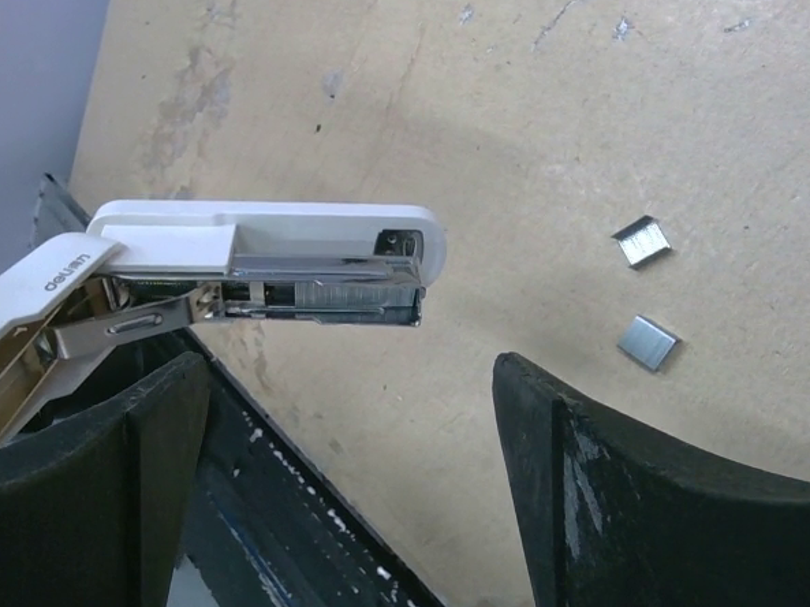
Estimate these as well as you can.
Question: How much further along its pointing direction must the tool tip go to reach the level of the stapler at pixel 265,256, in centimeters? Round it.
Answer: 3 cm.

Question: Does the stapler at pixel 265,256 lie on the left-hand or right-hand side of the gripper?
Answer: Left.

